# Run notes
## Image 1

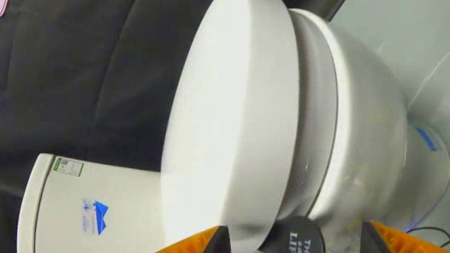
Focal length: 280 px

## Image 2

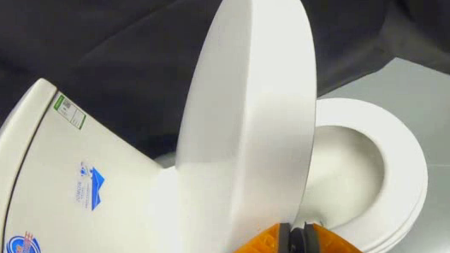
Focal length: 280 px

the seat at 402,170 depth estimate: 346 millimeters.
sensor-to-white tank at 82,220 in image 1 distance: 423 millimeters.
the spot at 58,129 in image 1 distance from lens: 918 millimeters.
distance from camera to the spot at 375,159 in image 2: 428 millimeters.
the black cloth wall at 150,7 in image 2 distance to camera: 715 millimeters.
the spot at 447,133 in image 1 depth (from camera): 391 millimeters.
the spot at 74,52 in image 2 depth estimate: 753 millimeters.
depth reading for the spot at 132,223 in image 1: 438 millimeters.
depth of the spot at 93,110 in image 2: 928 millimeters.
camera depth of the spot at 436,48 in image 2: 857 millimeters.
